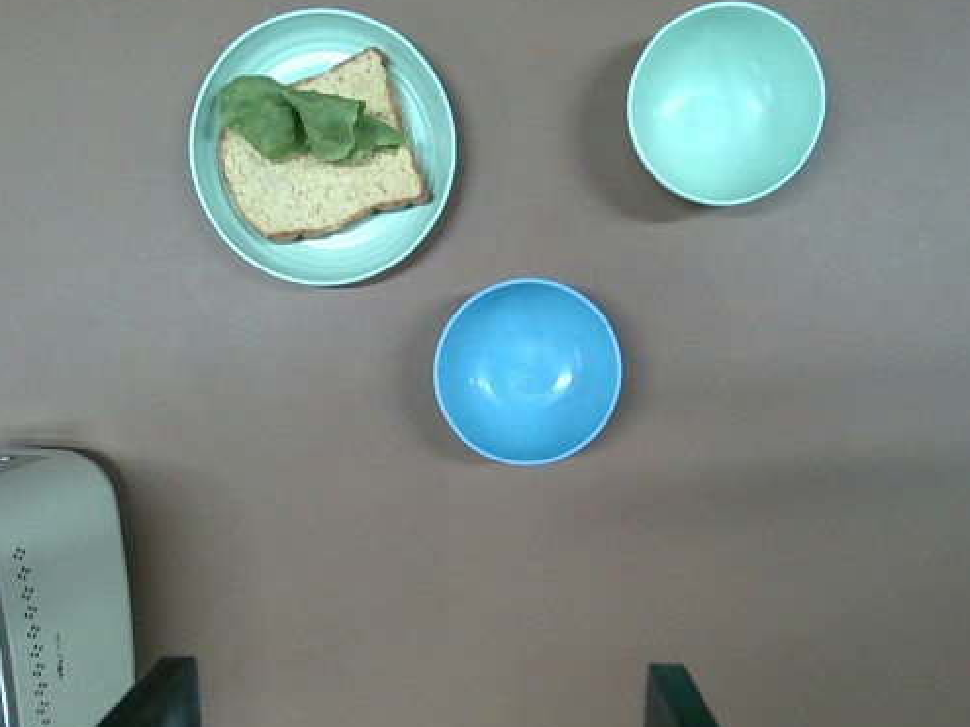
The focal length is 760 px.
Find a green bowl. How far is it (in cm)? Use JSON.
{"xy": [727, 87], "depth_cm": 55.8}
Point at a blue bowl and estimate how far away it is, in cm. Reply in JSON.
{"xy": [528, 359], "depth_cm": 58.9}
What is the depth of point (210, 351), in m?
0.611
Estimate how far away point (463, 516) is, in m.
0.624
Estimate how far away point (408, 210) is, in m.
0.585
